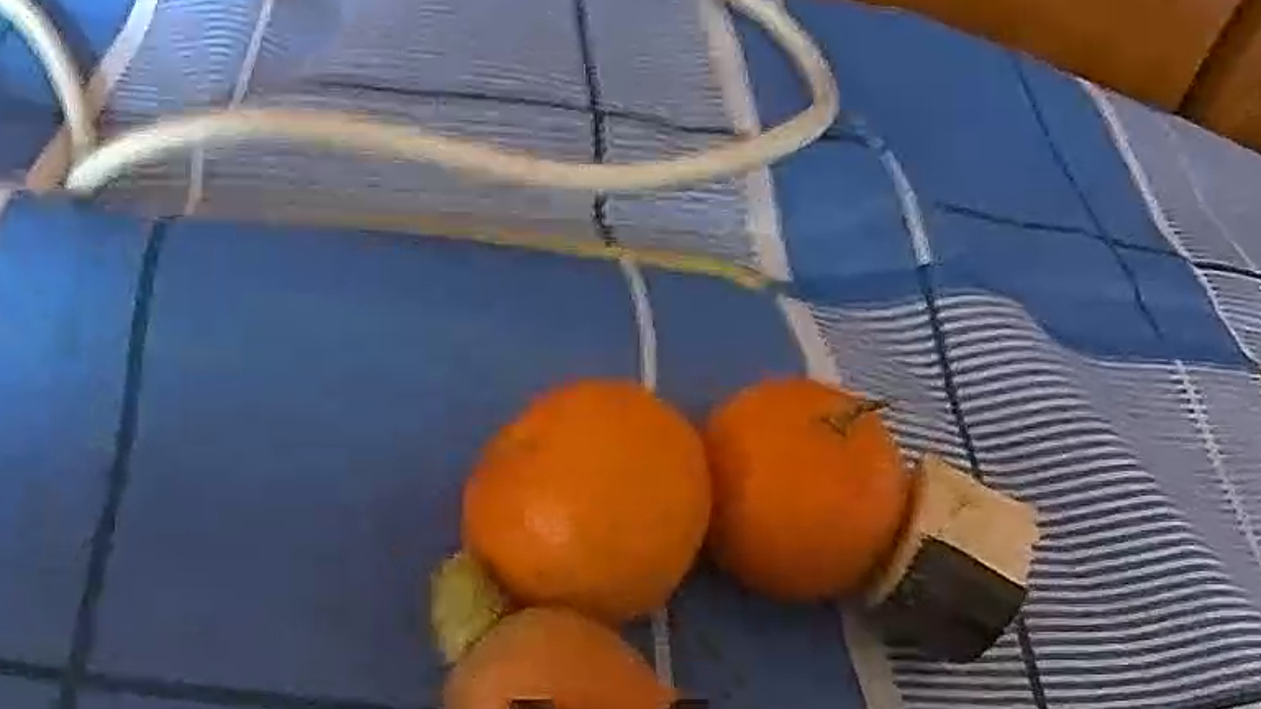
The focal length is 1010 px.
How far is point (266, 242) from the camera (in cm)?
18.1
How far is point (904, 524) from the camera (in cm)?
16.6
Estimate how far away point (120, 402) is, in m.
0.162
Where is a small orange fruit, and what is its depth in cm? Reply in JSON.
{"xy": [809, 466], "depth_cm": 16.0}
